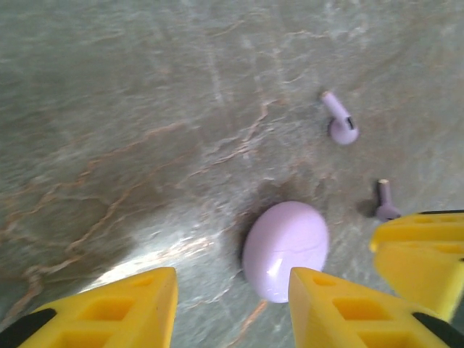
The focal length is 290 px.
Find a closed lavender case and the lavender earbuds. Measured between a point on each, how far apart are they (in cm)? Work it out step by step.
Closed lavender case: at (285, 250), depth ≈ 12.4 cm
Lavender earbuds: at (339, 119), depth ≈ 14.9 cm
Difference in the image plane ≈ 7.0 cm
Depth difference = 14.9 − 12.4 = 2.5 cm
Total distance = √(difference in the image plane² + depth difference²) = √(7.0² + 2.5²) = 7.4 cm
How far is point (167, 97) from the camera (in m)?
0.10
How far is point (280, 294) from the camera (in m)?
0.13
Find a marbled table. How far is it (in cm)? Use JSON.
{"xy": [109, 109], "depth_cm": 9.0}
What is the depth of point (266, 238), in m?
0.12
